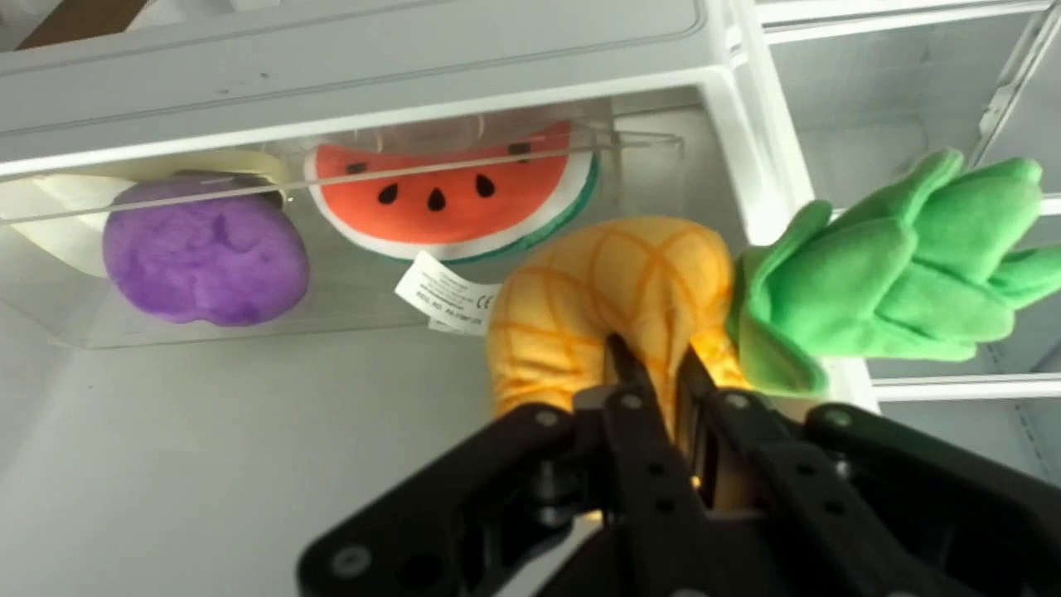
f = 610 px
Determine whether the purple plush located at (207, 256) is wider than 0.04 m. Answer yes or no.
Yes.

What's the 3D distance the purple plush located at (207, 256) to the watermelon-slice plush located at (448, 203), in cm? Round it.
10 cm.

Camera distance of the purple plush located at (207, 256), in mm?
260 mm.

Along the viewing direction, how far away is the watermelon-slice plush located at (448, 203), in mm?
272 mm.

